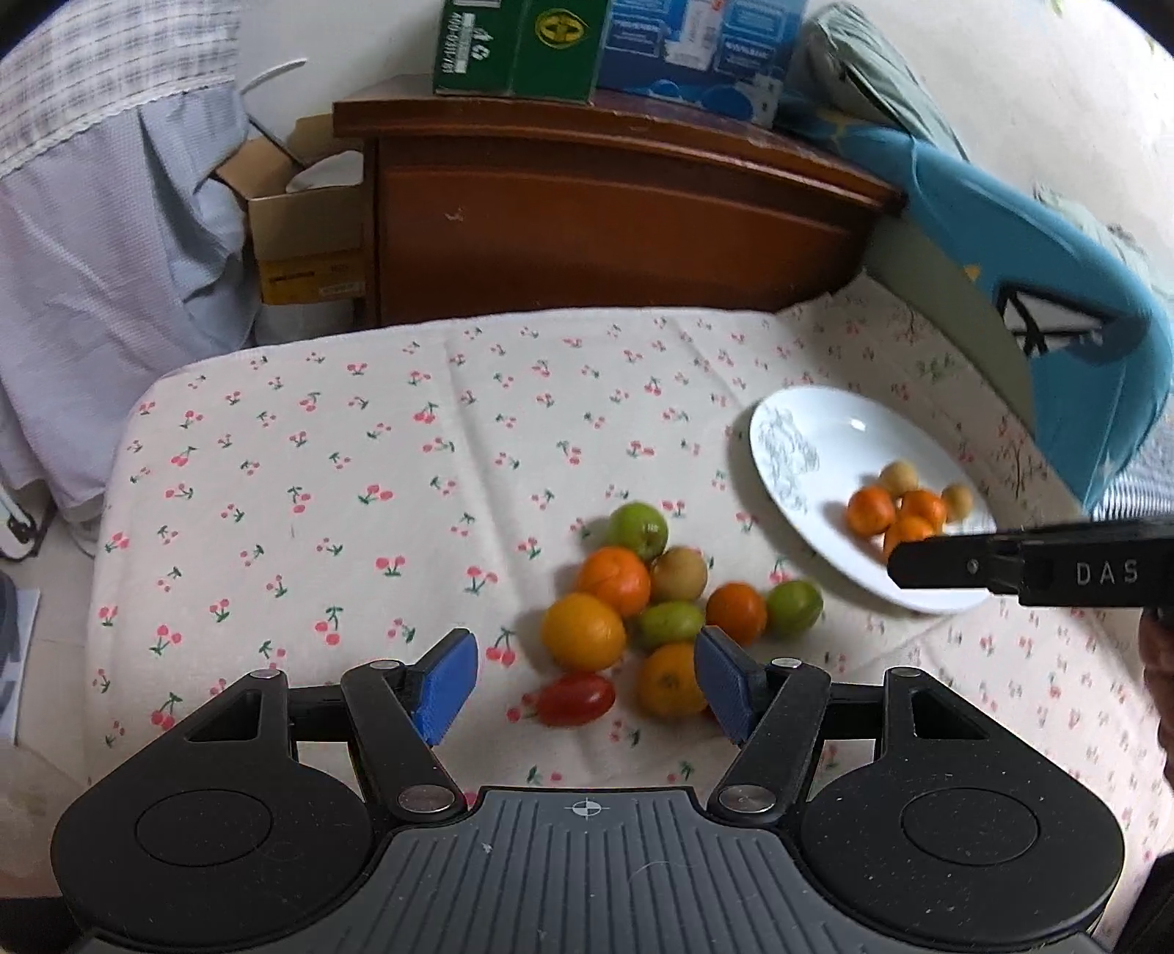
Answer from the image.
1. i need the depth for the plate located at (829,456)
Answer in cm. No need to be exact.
36
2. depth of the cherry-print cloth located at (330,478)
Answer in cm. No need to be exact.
27
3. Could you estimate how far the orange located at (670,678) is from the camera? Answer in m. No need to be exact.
0.21
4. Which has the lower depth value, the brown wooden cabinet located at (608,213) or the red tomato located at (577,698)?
red tomato
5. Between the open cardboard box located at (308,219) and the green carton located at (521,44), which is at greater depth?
open cardboard box
